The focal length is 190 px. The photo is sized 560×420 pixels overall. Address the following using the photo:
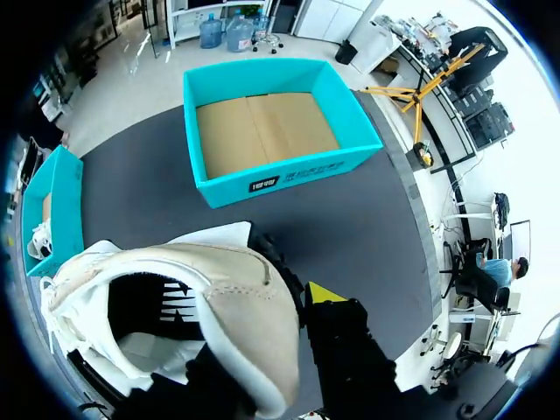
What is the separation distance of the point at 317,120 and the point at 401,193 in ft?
1.15

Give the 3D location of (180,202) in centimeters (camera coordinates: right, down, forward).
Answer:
(-24.4, -2.9, 34.9)

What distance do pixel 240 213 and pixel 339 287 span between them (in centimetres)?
29.0

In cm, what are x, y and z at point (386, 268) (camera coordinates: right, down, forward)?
(26.6, 14.9, 45.7)

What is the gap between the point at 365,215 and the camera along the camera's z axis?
464 mm

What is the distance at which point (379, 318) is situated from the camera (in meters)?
0.43

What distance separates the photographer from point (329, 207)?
1.442 feet

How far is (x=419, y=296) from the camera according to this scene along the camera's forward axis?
1.581 ft

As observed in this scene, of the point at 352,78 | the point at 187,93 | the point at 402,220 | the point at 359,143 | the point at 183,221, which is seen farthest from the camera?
the point at 352,78

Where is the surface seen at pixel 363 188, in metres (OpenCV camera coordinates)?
(0.197, -0.075, 0.479)

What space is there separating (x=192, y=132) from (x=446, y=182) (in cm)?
291.3

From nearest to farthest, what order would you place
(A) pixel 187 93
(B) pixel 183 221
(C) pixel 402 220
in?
(A) pixel 187 93 < (B) pixel 183 221 < (C) pixel 402 220

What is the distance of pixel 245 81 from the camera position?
1.207 feet

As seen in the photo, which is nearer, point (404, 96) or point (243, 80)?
point (243, 80)

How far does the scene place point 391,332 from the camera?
0.43 metres

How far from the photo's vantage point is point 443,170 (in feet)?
5.75

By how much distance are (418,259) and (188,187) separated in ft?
2.31

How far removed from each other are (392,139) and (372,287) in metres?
0.51

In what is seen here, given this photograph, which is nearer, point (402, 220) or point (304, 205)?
point (304, 205)

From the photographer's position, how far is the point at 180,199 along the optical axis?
0.35m

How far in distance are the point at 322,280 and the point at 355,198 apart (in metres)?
0.23

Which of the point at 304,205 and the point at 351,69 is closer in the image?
the point at 304,205

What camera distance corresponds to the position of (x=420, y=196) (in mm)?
556
